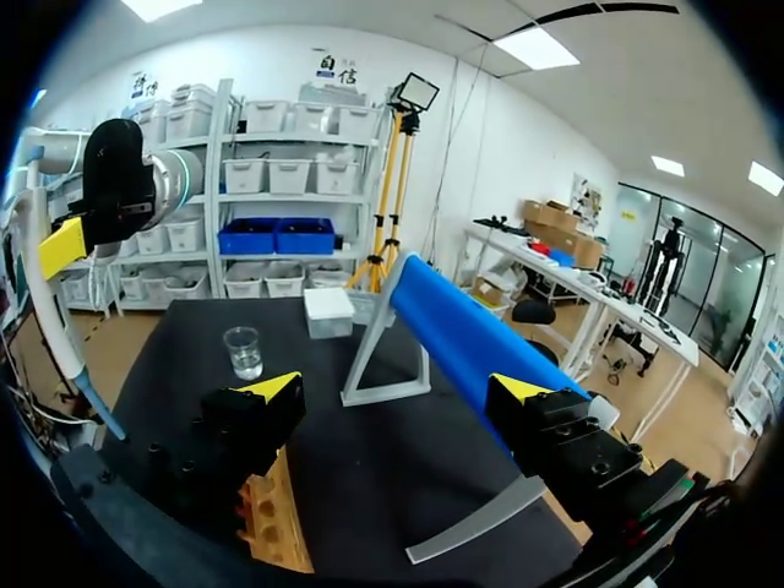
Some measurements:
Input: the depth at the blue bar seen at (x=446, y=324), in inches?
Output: 9.3 in from the camera.
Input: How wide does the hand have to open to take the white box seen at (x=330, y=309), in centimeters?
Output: Probably around 11.2 cm.
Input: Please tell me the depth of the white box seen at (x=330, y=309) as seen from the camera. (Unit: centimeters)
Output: I'd estimate 56.9 cm.
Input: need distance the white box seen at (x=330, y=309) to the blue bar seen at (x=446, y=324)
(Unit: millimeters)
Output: Close to 388 mm.
